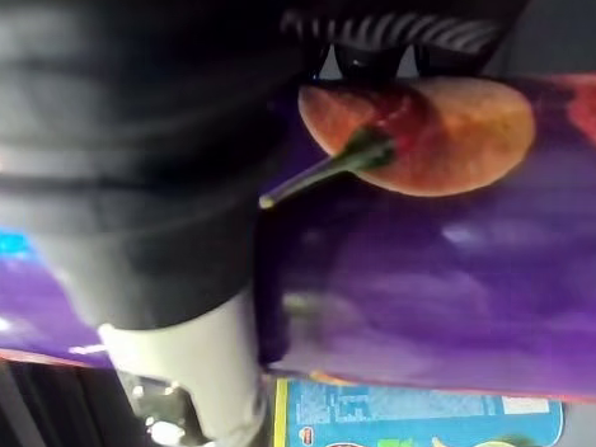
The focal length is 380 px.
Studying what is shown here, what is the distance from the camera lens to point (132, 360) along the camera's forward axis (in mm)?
68

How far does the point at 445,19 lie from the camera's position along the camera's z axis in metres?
0.065

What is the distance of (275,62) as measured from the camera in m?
0.056

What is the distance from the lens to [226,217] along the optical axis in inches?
2.32

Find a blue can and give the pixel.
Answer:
[416, 422]

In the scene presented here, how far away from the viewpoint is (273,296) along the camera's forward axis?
77mm

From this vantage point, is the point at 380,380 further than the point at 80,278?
Yes

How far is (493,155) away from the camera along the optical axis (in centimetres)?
7.1

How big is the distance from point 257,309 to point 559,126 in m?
0.067

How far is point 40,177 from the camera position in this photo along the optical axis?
5.2 cm

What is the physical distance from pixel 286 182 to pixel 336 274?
0.020m

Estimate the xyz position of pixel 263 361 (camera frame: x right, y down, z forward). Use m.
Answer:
(-0.007, 0.030, 0.082)

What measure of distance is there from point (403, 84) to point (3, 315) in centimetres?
10.0

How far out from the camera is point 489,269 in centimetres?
7.1

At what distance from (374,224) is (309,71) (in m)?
0.033

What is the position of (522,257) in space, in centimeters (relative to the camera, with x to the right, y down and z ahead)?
(4.1, 0.6, 7.0)
